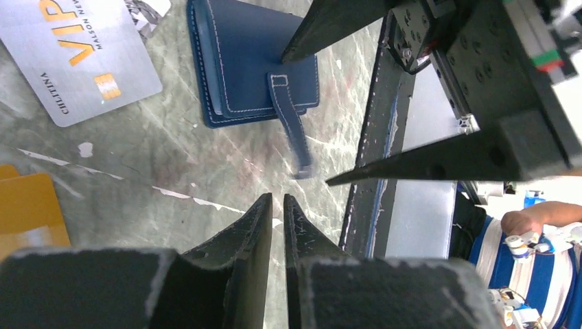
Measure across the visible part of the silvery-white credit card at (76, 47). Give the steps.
Real span ≈ 5.4 cm
Opposite edges: (22, 72), (133, 22)
Span in the image = √((133 - 22)² + (72 - 22)²) = 122 px
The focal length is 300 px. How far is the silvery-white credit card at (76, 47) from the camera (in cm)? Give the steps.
Depth = focal length · real span / span in the image = 300 · 5.4 / 122 = 13.3 cm
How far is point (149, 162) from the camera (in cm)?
16.2
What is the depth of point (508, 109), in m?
0.11
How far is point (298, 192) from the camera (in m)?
0.27
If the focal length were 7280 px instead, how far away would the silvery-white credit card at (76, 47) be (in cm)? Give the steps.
Depth = focal length · real span / span in the image = 7280 · 5.4 / 122 = 322.2 cm
